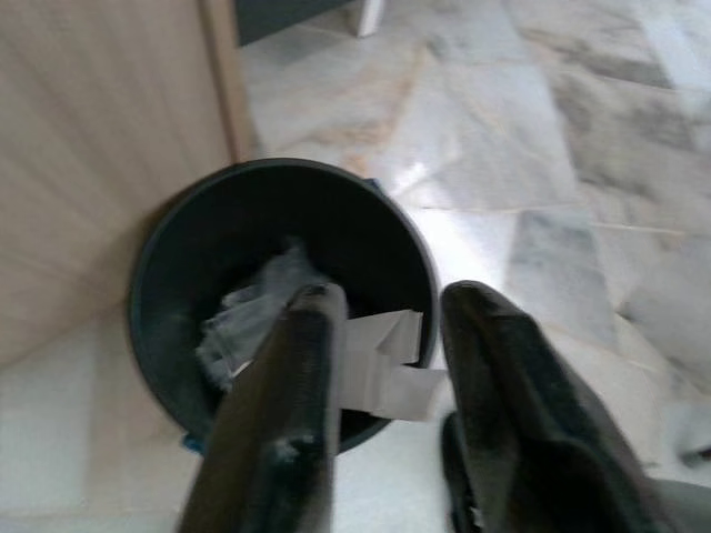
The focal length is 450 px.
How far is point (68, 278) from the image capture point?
0.434 metres

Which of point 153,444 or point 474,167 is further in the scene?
point 474,167

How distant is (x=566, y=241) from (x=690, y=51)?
61.0cm

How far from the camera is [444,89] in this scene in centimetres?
88.2

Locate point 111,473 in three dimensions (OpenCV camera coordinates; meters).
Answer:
(-0.333, 0.278, 0.609)

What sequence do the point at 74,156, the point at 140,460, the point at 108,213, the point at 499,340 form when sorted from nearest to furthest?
the point at 499,340
the point at 74,156
the point at 108,213
the point at 140,460

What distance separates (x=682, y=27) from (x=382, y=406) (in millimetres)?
1179

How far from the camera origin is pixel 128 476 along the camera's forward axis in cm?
61.1

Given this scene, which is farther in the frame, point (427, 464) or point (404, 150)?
point (404, 150)

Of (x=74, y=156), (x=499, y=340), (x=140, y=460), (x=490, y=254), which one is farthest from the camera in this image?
(x=490, y=254)

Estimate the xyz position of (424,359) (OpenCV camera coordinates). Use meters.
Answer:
(0.063, 0.089, 0.439)

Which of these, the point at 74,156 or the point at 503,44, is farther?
the point at 503,44

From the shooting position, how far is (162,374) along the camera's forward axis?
414 mm

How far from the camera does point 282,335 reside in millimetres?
71

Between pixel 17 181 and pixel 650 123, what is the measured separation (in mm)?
1092

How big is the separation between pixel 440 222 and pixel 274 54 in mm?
441

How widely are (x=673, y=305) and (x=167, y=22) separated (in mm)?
936

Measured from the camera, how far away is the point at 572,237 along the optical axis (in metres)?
0.841

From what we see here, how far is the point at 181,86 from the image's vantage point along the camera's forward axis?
0.306m

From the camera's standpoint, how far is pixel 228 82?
1.093 ft

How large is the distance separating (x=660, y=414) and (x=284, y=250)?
0.699 meters

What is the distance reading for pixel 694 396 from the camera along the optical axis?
0.801 meters

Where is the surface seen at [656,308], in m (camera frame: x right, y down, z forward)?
(0.548, 0.075, 0.835)
